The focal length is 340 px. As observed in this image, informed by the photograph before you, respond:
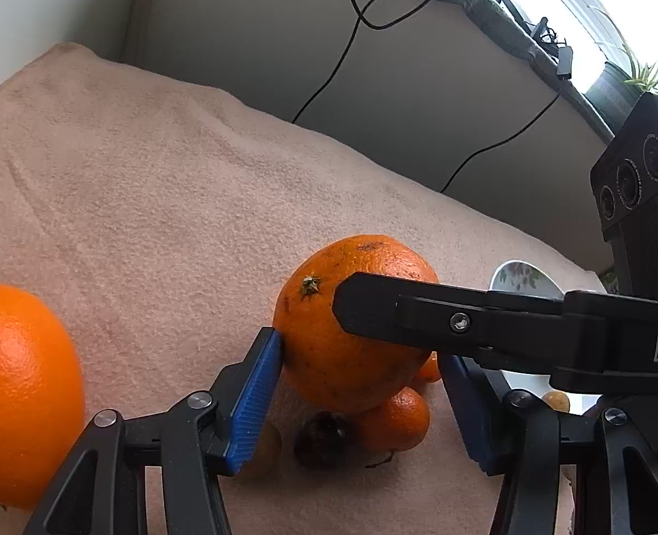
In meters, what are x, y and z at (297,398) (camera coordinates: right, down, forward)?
(-0.015, 0.061, 0.150)

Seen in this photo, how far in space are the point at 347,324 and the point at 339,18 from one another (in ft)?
1.117

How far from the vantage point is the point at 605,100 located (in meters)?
0.411

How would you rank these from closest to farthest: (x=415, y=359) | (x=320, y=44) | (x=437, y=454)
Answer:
(x=415, y=359) → (x=437, y=454) → (x=320, y=44)

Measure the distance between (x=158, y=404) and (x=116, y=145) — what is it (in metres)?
0.151

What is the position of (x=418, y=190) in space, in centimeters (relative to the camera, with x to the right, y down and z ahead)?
(8.2, -7.2, 30.1)

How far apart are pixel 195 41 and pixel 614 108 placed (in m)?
0.684

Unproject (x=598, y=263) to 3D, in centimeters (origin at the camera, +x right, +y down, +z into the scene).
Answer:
(71.3, 0.3, 69.3)

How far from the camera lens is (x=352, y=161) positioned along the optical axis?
0.273 m

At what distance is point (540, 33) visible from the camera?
36.8cm

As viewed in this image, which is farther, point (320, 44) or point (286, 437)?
point (320, 44)

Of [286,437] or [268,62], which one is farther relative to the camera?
[268,62]

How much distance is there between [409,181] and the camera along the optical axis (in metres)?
0.305

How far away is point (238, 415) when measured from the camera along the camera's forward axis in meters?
0.074

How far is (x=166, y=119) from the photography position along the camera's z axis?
198mm

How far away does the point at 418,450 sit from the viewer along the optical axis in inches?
6.27

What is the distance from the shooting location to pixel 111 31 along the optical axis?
25.5cm

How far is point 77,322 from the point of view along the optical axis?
4.58 inches

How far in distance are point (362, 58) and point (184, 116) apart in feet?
0.736

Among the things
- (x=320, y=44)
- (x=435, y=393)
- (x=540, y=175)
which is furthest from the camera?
(x=540, y=175)

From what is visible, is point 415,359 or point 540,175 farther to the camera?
point 540,175

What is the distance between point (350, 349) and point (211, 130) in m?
0.183
